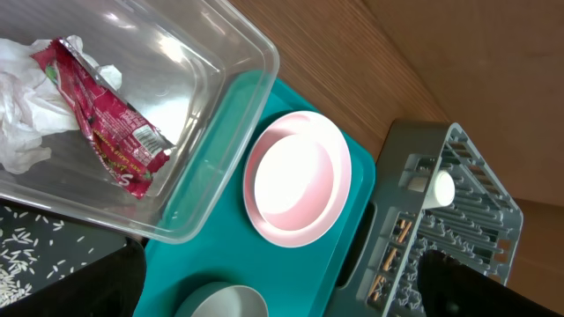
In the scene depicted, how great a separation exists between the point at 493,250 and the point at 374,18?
0.618 metres

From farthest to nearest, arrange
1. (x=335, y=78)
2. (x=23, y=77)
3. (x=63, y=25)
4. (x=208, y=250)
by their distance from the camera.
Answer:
(x=335, y=78), (x=208, y=250), (x=63, y=25), (x=23, y=77)

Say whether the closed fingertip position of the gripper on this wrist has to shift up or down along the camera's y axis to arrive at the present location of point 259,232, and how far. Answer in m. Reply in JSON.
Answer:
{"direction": "down", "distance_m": 0.058}

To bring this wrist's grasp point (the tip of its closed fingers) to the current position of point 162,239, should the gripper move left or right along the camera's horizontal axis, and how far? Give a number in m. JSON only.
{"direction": "left", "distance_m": 0.089}

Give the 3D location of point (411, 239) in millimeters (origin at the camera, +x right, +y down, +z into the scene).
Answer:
(189, 118, 421)

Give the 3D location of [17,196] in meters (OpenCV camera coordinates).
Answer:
(-0.185, 0.026, 0.197)

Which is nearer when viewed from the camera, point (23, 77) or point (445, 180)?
point (23, 77)

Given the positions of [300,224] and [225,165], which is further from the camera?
[300,224]

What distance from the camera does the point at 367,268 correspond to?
0.451m

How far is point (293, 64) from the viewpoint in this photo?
39.1 centimetres

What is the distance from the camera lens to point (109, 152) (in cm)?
24.3

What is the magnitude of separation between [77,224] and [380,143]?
17.89 inches

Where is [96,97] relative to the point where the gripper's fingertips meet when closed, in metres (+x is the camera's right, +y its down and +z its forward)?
(-0.148, -0.084, 0.131)

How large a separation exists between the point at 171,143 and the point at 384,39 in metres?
0.406

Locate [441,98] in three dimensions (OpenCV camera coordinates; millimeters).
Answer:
(333, -130, 601)

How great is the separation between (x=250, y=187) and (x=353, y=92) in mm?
238

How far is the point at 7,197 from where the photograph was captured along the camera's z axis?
19.1cm

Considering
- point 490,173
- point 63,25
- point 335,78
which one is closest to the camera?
point 63,25

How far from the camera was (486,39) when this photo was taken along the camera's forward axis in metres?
0.420

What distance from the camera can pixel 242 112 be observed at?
256mm

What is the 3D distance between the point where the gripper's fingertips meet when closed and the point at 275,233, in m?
0.294

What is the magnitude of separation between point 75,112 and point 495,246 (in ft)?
2.830

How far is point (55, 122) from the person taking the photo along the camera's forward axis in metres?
0.225

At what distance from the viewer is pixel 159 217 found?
0.976 ft

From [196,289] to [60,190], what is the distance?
181 mm

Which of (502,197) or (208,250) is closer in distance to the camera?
(208,250)

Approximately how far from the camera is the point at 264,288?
15.63 inches
